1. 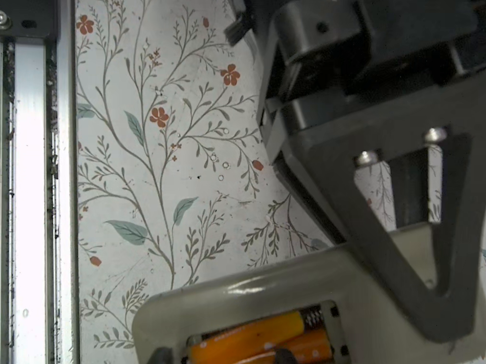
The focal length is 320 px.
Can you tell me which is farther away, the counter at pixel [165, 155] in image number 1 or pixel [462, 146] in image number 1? the counter at pixel [165, 155] in image number 1
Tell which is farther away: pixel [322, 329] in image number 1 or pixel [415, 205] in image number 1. pixel [415, 205] in image number 1
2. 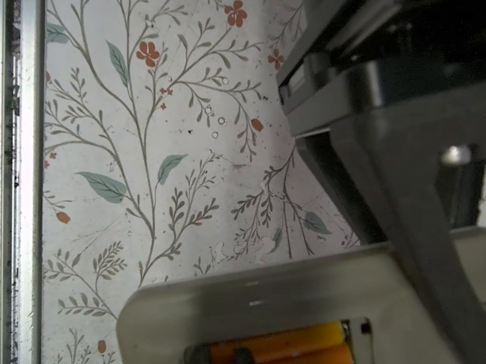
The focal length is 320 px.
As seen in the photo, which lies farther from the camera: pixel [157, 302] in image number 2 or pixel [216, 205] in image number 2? pixel [216, 205] in image number 2
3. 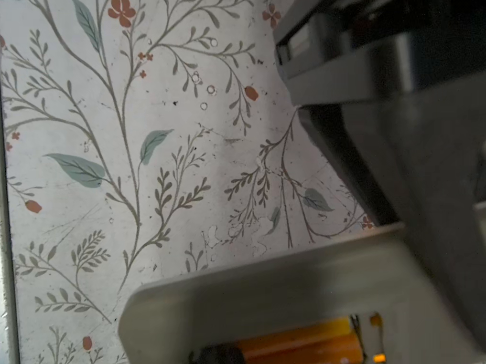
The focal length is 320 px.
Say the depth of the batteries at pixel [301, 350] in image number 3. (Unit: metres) about 0.093 metres
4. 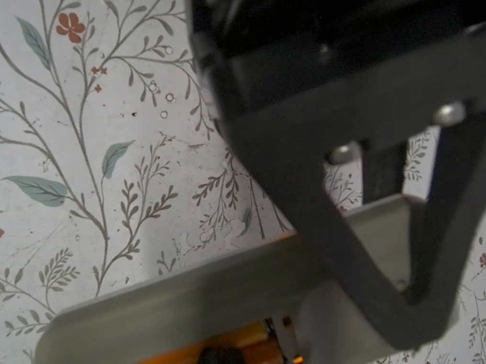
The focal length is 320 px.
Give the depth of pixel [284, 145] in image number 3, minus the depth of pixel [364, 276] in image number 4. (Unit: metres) 0.164 metres
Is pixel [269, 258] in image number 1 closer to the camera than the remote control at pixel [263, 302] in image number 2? no
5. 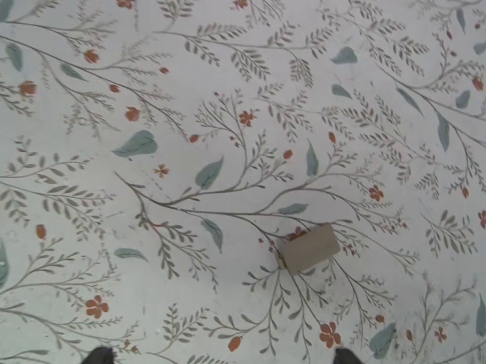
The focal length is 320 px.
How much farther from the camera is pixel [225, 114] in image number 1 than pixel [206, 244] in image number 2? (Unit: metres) 0.047 metres
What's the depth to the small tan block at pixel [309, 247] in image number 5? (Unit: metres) about 0.267 metres
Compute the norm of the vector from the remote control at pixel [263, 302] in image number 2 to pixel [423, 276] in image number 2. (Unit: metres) about 0.043 metres
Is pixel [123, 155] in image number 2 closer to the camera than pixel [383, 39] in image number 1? no
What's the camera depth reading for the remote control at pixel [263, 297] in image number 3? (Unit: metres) about 0.088 metres
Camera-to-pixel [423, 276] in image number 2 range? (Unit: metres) about 0.087 metres
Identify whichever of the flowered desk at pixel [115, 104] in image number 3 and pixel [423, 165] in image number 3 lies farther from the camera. the flowered desk at pixel [115, 104] in image number 3
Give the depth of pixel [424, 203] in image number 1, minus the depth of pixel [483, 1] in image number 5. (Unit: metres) -0.291 metres
